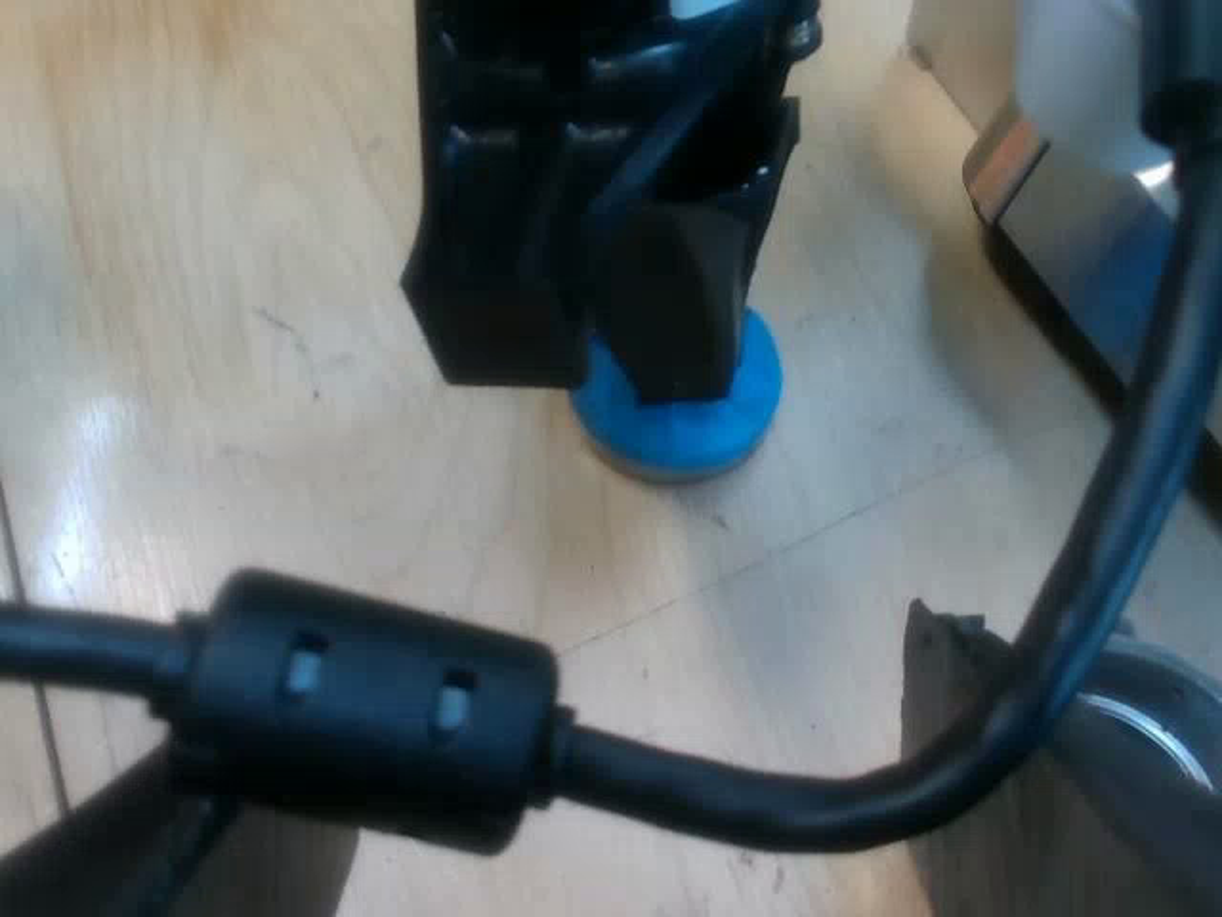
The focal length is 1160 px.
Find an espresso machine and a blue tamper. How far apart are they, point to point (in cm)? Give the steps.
Espresso machine: at (1091, 266), depth: about 26.3 cm
Blue tamper: at (684, 413), depth: about 25.9 cm
Difference in the image plane: about 9.7 cm
Depth difference = 26.3 - 25.9 = 0.4 cm
Total distance = sqrt(difference in the image plane^2 + depth difference^2) = sqrt(9.7^2 + 0.4^2) = 9.7 cm
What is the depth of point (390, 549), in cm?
26.1
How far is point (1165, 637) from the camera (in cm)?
25.5
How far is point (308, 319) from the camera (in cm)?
28.9
